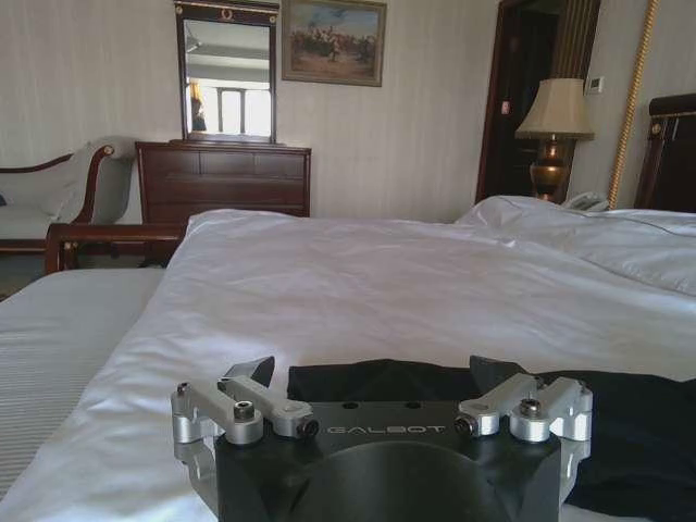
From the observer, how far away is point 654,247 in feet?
3.334

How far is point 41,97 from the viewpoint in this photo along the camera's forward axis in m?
2.965

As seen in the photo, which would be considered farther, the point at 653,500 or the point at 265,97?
the point at 265,97

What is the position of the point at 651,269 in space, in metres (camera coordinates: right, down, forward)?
(0.697, 0.005, 0.987)

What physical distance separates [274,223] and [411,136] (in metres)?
2.506

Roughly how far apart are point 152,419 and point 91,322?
75.7 centimetres

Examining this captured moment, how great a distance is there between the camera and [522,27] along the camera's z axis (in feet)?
11.164

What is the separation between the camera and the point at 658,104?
2017mm

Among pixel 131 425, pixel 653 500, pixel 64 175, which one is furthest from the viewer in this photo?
pixel 64 175

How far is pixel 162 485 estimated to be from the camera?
0.335 m

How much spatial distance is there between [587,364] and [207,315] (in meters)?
0.562

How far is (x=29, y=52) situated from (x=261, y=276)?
3.188m

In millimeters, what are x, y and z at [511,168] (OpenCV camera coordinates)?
(1379, -847, 3665)

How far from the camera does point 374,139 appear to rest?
3551 mm

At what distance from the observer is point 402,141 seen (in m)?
3.603

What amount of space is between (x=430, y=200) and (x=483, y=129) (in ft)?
2.500

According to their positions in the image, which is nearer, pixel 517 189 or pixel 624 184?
pixel 624 184

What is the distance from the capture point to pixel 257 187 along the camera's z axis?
2.998m

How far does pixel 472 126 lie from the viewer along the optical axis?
3702mm

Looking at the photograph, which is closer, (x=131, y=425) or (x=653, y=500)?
(x=653, y=500)

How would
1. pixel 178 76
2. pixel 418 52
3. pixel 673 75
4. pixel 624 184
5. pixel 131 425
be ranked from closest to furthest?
pixel 131 425, pixel 673 75, pixel 624 184, pixel 178 76, pixel 418 52

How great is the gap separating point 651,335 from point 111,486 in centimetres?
77.8

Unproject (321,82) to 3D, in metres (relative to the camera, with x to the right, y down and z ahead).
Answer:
(-0.225, -1.439, 3.333)
